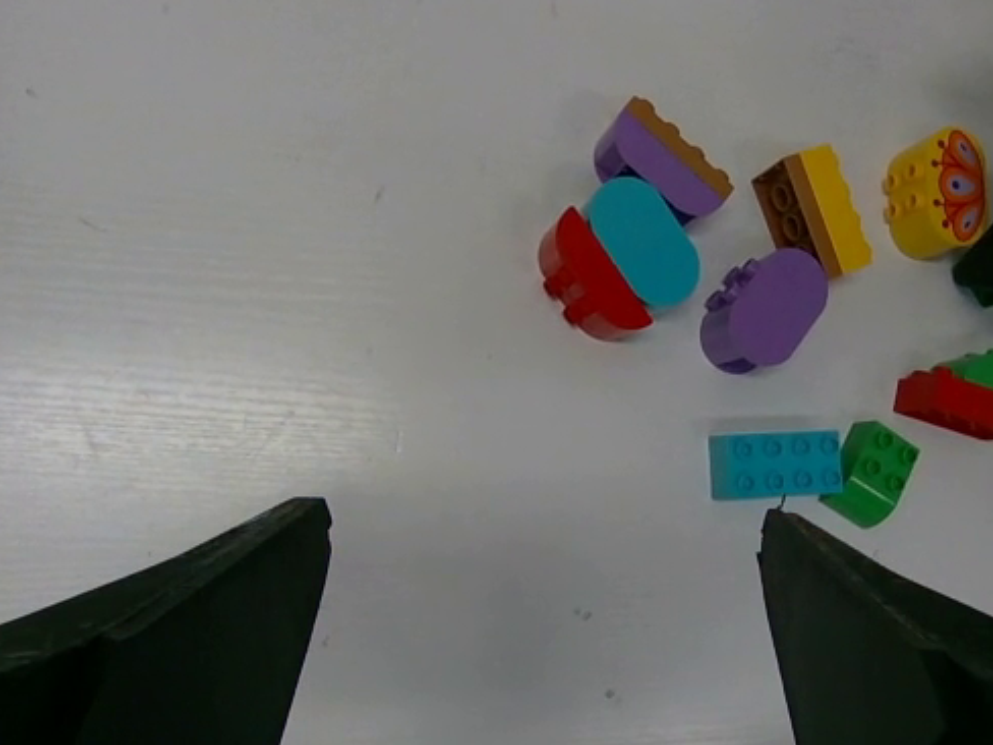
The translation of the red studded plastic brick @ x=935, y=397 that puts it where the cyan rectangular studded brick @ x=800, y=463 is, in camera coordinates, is 2.9 inches left, 1.3 inches down and 0.6 inches back.
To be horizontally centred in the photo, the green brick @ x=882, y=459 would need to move left.
